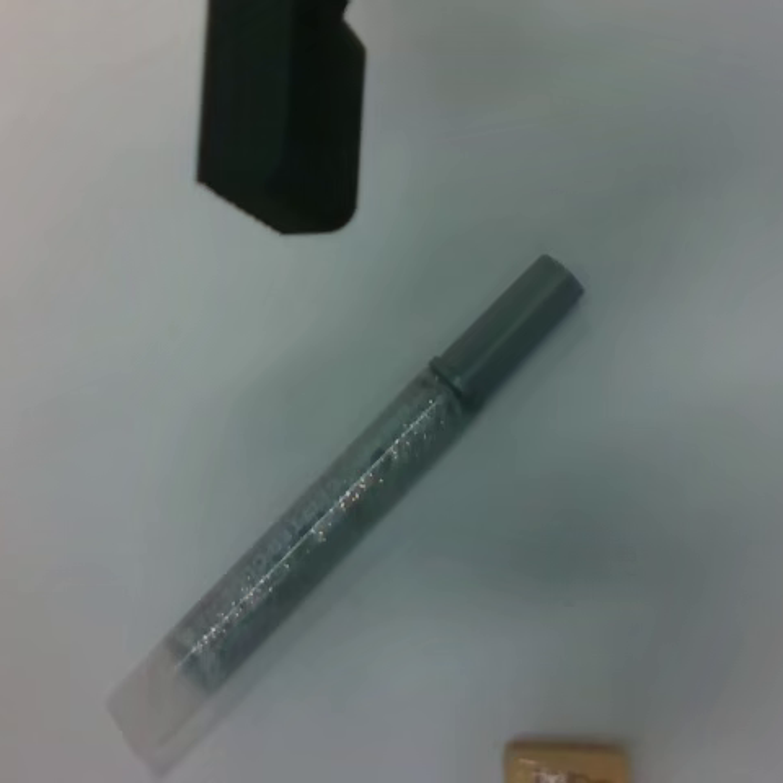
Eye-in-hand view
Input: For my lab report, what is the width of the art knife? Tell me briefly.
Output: The art knife: about 1.4 cm.
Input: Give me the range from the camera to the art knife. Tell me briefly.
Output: 19.8 cm.
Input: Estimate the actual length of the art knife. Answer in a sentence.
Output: It comes to about 13.3 cm.
